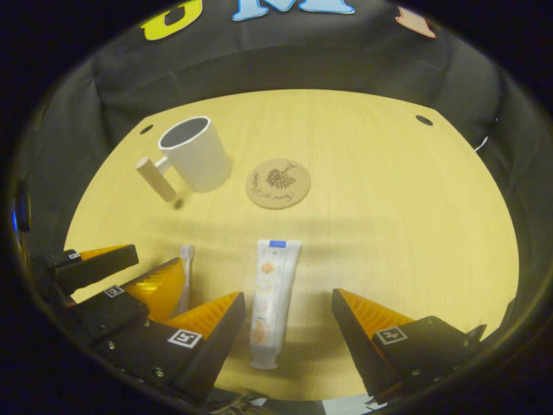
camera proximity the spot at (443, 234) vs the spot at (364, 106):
spot at (443, 234)
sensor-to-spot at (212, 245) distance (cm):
21.4
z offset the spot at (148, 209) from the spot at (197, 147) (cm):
6.7
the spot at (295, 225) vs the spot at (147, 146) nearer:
spot at (295, 225)
